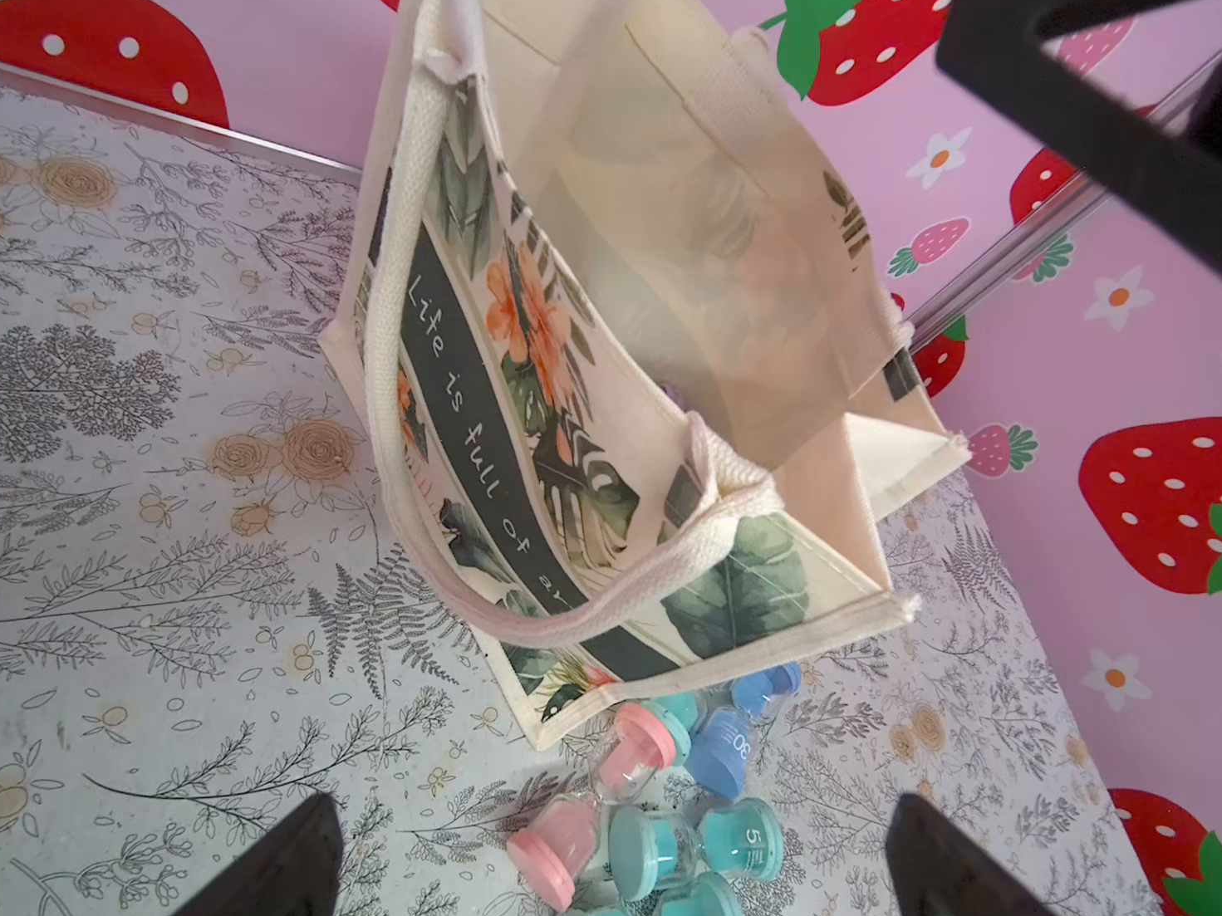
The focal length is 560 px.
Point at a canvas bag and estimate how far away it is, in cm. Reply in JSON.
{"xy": [633, 266], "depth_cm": 27.8}
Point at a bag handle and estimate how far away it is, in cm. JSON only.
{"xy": [738, 485], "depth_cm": 15.6}
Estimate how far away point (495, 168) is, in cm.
17.4
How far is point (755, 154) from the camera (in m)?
0.229
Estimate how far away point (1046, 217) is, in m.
0.689
